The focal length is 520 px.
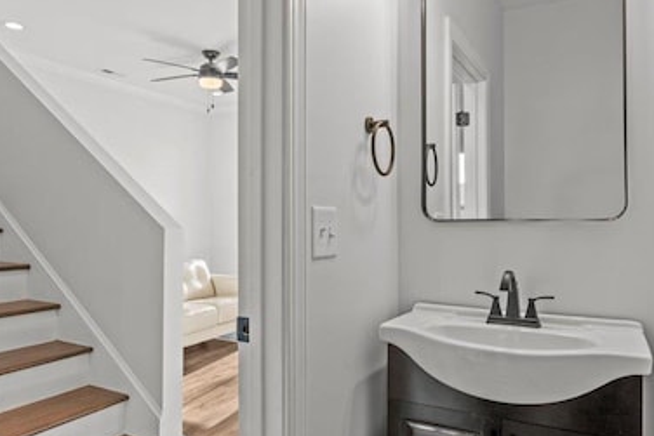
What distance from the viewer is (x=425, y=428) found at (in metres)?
1.54

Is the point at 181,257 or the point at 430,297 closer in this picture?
the point at 430,297

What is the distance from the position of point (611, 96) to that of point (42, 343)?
279 cm

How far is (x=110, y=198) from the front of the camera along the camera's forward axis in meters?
2.65

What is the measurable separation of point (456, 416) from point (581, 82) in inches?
44.1

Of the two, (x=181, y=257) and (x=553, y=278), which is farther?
(x=181, y=257)

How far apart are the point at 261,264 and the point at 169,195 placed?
550 centimetres

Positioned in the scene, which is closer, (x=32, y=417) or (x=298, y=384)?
(x=298, y=384)

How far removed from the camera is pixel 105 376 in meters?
2.63

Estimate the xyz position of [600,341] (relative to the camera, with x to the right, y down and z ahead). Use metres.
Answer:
(0.75, 0.34, 1.44)

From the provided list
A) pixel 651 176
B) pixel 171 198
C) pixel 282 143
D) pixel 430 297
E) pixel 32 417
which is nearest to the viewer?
pixel 282 143

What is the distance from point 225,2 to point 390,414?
312cm

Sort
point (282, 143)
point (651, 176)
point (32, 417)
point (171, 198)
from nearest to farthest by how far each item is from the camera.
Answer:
point (282, 143)
point (651, 176)
point (32, 417)
point (171, 198)

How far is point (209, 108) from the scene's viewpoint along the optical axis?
6.28 metres

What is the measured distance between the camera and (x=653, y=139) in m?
1.58

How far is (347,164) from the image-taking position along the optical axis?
152 cm

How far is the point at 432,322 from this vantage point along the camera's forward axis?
66.1 inches

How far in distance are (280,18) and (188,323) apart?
3607 millimetres

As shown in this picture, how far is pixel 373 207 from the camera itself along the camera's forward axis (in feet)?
5.61

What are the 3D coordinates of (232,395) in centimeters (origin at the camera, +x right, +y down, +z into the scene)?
(-65, 122, 361)

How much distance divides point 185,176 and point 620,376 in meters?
6.04

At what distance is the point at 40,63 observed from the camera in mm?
5149

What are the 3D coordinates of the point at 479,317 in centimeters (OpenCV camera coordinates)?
(51, 33, 174)
